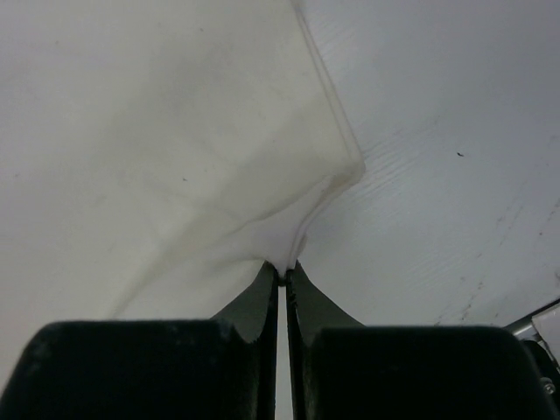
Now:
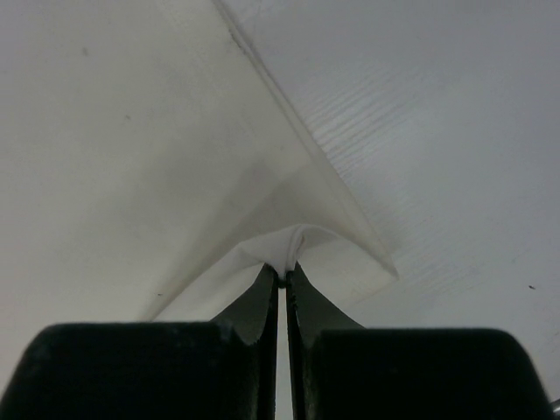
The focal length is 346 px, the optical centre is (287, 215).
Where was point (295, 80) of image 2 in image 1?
out of view
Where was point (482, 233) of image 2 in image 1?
[402, 85]
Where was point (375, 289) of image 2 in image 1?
[308, 137]
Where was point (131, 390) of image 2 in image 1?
on the gripper
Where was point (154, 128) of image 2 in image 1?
out of view
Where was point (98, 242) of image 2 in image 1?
[83, 68]
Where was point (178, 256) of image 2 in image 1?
[141, 86]
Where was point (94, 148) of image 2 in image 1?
out of view
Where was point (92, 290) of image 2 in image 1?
[73, 114]
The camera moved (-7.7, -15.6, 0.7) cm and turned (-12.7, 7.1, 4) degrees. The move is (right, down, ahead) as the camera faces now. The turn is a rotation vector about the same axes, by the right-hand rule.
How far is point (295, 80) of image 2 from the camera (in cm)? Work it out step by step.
Same point in image 1: out of view, so can't triangulate
Depth: about 16.0 cm
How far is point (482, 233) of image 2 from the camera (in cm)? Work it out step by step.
Same point in image 1: (402, 85)
Lens distortion: small
Without the rotation = (402, 85) rotated by (12.7, -7.1, -4) degrees = (354, -13)
Disparity in y = -13 - 233 = -246 px
Pixels from centre = -13 - 215 = -228 px
Depth = (focal length * move down - pixels from centre * move ahead) / disparity = (346 * (-15.6) - (-228) * 0.7) / (-246) = (-5397.6 - (-159.6)) / (-246) = -5238 / (-246) = 21.3 cm
